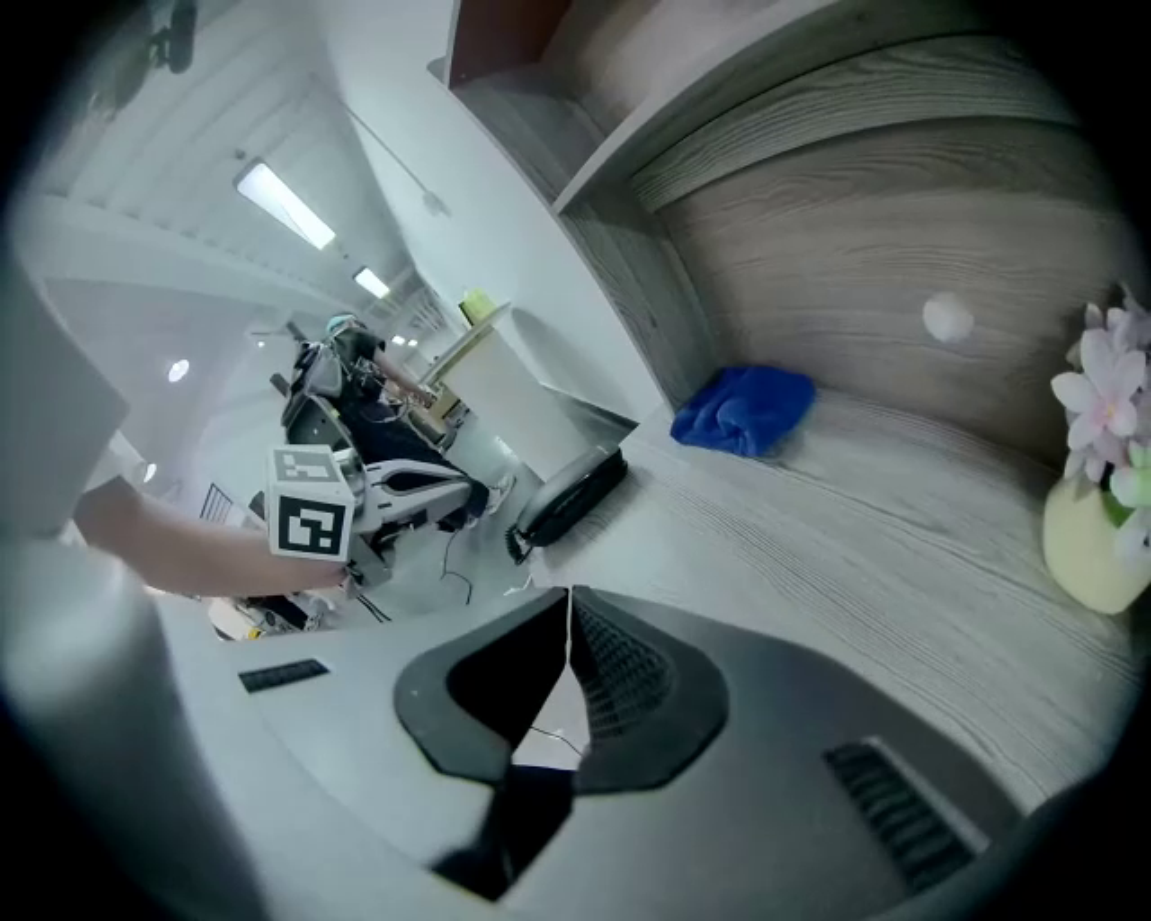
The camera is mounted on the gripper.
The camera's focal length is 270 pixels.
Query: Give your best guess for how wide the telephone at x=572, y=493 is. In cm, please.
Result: 7.0 cm
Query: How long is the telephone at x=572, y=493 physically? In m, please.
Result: 0.189 m
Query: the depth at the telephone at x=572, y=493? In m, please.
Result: 0.374 m
